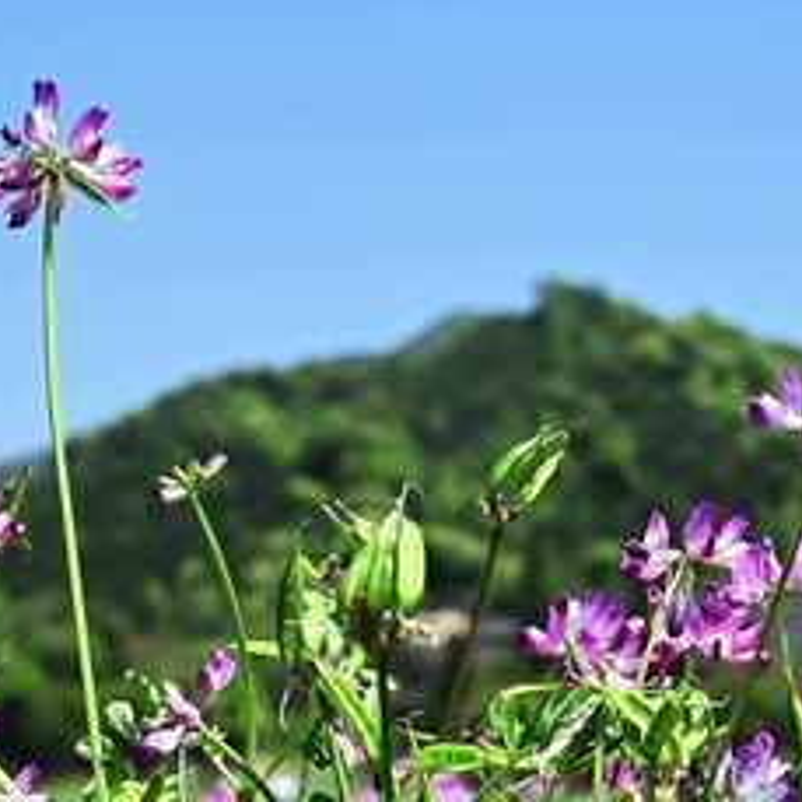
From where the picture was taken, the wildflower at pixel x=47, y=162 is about 51.2 cm away.
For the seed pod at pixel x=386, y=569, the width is 0.8 cm.
